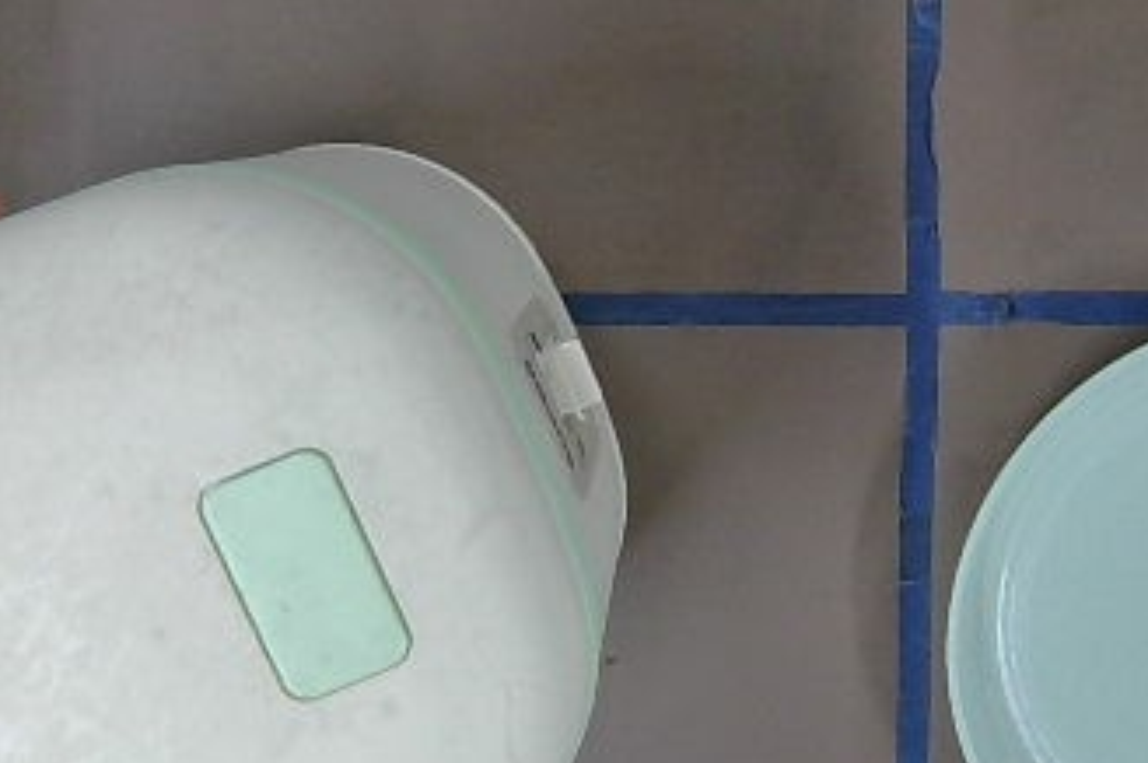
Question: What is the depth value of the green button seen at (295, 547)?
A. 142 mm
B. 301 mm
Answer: B

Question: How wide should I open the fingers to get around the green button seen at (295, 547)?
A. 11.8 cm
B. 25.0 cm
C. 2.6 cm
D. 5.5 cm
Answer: C

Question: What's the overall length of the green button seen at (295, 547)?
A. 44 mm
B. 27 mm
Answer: A

